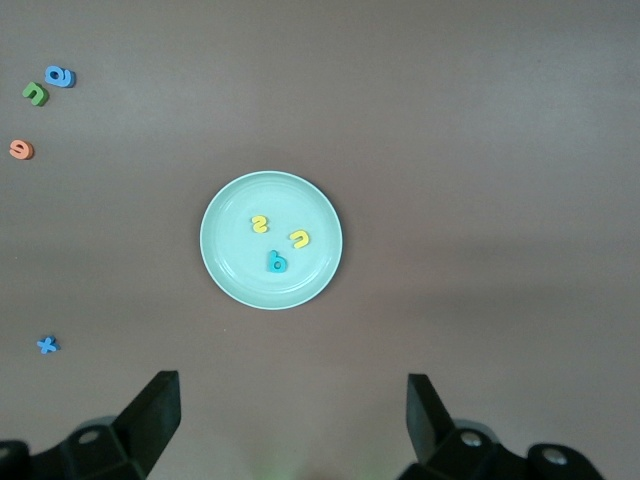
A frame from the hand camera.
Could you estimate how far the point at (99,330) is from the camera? Roughly 59.9 cm
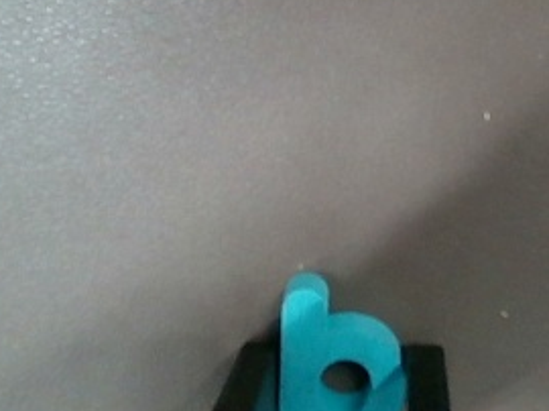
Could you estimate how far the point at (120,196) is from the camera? Roughly 15.8 cm
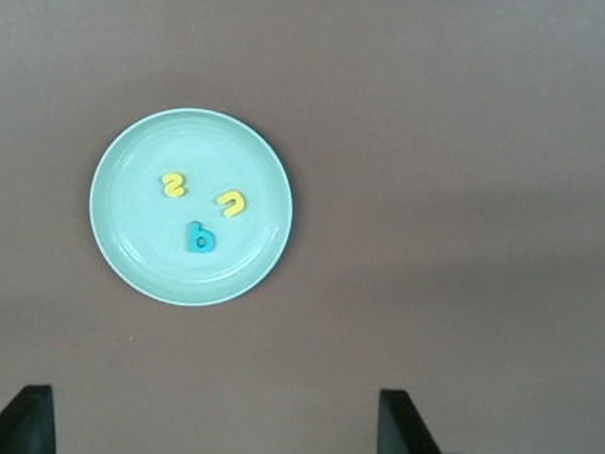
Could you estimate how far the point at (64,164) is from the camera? Roughly 53.9 cm
